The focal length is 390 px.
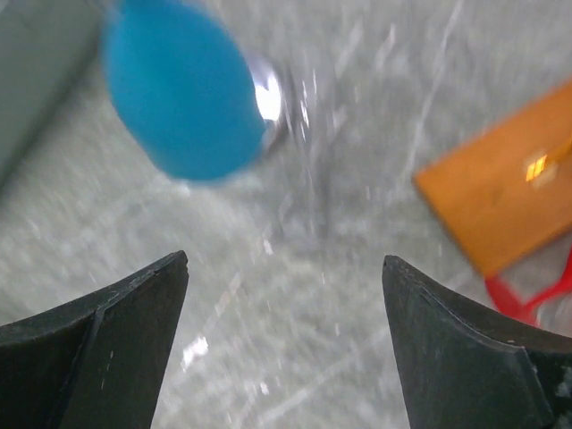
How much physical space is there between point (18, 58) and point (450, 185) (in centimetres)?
47.6

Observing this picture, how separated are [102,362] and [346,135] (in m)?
0.380

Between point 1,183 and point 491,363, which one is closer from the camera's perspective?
point 491,363

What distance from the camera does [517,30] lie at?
0.420 metres

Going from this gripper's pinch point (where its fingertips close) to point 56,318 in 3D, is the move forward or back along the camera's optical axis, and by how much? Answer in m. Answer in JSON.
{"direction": "back", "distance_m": 0.063}

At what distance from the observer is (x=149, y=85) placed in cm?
18.7

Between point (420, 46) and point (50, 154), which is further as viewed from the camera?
point (50, 154)

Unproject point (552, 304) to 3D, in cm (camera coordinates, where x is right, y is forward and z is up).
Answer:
(23.0, 32.4, -7.7)

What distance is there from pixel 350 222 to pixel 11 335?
35.9 centimetres

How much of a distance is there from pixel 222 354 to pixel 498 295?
0.913 feet

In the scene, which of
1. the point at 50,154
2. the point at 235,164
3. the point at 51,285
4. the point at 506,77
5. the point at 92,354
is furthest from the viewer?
the point at 50,154

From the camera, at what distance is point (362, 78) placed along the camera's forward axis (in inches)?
17.36

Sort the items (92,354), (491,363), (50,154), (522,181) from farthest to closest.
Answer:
(50,154) → (522,181) → (92,354) → (491,363)

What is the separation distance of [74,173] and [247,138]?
34.0cm

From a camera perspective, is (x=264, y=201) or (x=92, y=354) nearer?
(x=92, y=354)

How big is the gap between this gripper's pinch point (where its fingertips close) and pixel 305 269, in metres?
0.265

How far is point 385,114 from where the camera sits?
428 millimetres

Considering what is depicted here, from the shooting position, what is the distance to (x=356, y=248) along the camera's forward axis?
1.330 feet

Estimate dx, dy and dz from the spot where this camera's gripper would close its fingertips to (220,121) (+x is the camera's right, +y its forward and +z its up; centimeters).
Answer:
(-3.5, 6.5, 6.9)

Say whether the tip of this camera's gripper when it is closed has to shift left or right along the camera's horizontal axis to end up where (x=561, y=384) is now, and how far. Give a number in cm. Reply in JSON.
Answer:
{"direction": "right", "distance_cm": 3.7}

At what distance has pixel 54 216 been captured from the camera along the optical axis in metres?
0.476

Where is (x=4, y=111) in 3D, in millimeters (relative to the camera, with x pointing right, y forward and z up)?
(-318, 442, 116)

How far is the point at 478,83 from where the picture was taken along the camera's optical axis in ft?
1.365

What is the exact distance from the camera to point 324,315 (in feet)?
1.306

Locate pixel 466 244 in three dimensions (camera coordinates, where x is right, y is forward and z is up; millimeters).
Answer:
(174, 368, -29)

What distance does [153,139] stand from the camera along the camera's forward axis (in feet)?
0.694
